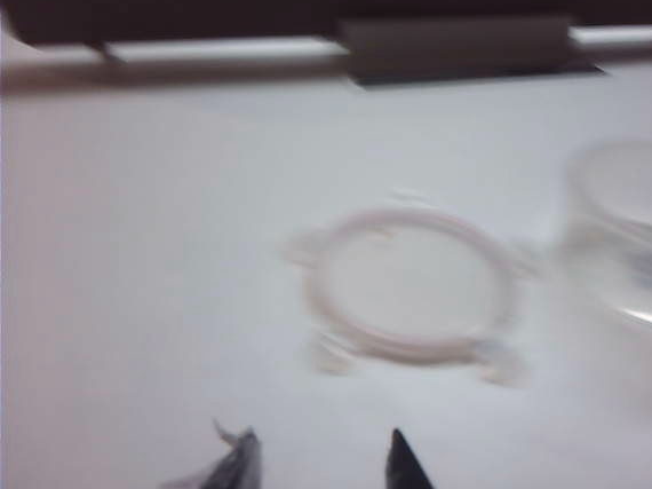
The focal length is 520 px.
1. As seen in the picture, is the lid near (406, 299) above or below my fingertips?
Above.
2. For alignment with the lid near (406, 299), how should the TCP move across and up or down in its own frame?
2.9 cm to the right, then 13.7 cm down.
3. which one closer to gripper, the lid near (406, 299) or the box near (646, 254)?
The lid.
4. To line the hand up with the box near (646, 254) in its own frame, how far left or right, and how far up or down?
23.0 cm to the right, then 13.8 cm down.
